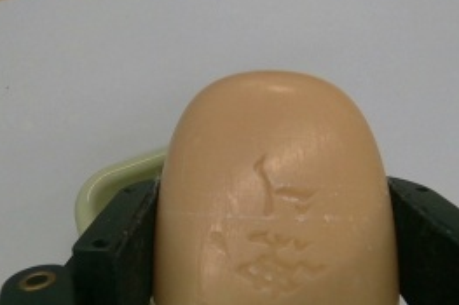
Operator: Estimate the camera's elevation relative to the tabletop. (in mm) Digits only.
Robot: 176
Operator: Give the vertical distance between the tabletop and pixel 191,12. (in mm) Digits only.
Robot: 0
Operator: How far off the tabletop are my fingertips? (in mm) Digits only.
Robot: 71
